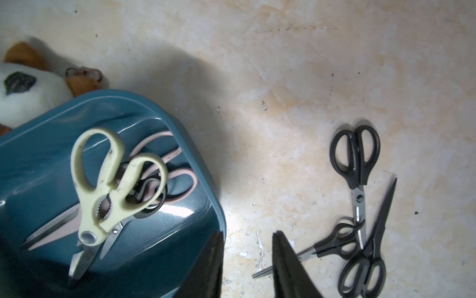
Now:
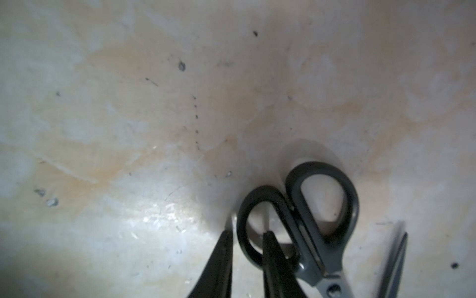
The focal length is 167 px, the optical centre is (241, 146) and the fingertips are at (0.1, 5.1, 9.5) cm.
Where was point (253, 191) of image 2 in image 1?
[340, 131]
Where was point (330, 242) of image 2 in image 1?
[365, 167]
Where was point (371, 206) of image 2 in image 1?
[383, 160]
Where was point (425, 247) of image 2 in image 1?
[403, 194]
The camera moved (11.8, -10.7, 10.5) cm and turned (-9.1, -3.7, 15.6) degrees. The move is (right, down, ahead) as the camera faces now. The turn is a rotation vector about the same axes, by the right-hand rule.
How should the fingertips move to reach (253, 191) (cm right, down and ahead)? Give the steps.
Match in image 1: (340, 131)
Lens distortion: small
With the camera's turn undone = (340, 131) rotated by (9.1, 3.7, -15.6) degrees = (347, 72)
Parallax in y = 72 − 191 = -119 px
Pixels from centre = 72 − 146 = -74 px
Depth = (focal length × move down − pixels from centre × move ahead) / parallax = (167 × (-10.7) − (-74) × 10.5) / (-119) = (-1786.9 − (-777)) / (-119) = -1009.9 / (-119) = 8.5 cm
Right of the camera ≈ 0.6 cm
Down from the camera ≈ 2.1 cm
Offset = (right, down, depth) − fingertips = (0.6, 2.1, 8.5) − (0.1, 5.1, 9.5) = (0.5, -3.0, -1.0) cm
Between the fingers? no
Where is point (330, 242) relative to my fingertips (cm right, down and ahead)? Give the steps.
Match in image 1: (365, 167)
Lens distortion: small
With the camera's turn undone = (365, 167) rotated by (9.1, 3.7, -15.6) degrees = (381, 103)
Parallax in y = 103 − 242 = -139 px
Pixels from centre = 103 − 146 = -43 px
Depth = (focal length × move down − pixels from centre × move ahead) / parallax = (167 × (-10.7) − (-43) × 10.5) / (-139) = (-1786.9 − (-451.5)) / (-139) = -1335.4 / (-139) = 9.6 cm
Right of the camera ≈ 5.1 cm
Down from the camera ≈ 5.2 cm
Offset = (right, down, depth) − fingertips = (5.1, 5.2, 9.6) − (0.1, 5.1, 9.5) = (5.0, 0.1, 0.1) cm
Between the fingers? no
